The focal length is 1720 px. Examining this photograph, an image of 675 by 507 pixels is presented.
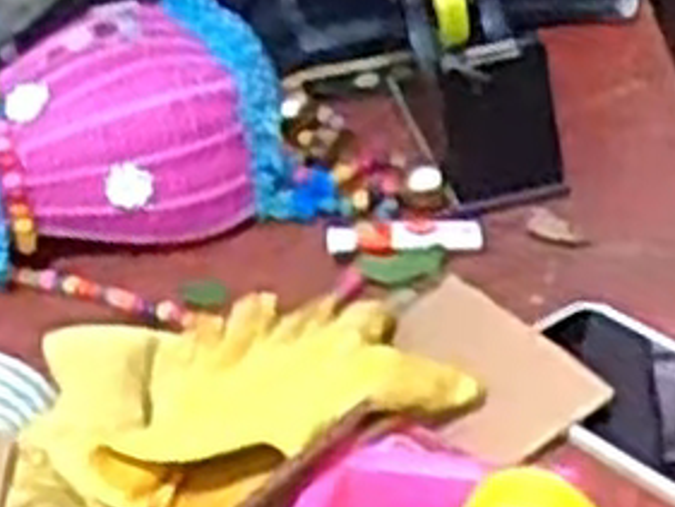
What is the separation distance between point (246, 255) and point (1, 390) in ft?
0.580

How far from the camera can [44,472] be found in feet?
2.478

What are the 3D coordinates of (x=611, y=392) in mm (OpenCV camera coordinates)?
(124, 63, 775)

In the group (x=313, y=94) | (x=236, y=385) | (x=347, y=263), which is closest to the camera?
(x=236, y=385)

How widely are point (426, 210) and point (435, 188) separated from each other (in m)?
0.015

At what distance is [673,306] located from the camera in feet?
2.805

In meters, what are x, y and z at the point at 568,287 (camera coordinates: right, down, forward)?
(0.121, 0.017, 0.900)

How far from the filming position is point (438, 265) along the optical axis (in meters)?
0.930

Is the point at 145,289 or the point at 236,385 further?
the point at 145,289

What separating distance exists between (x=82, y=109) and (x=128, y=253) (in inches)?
3.39

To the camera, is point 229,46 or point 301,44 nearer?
point 229,46

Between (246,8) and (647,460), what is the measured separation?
57.3cm

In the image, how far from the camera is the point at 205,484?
70.4 centimetres

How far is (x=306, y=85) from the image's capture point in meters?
1.153

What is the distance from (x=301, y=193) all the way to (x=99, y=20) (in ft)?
0.493

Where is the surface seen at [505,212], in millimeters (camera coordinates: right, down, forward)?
(94, -23, 964)

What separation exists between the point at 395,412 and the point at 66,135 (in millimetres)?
285

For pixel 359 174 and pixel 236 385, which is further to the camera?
pixel 359 174

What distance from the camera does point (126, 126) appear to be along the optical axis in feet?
3.088

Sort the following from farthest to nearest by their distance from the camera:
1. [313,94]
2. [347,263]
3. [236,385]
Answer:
[313,94]
[347,263]
[236,385]

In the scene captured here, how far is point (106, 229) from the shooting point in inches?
37.99

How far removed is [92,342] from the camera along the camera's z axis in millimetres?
835

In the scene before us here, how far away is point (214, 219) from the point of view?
0.975 m
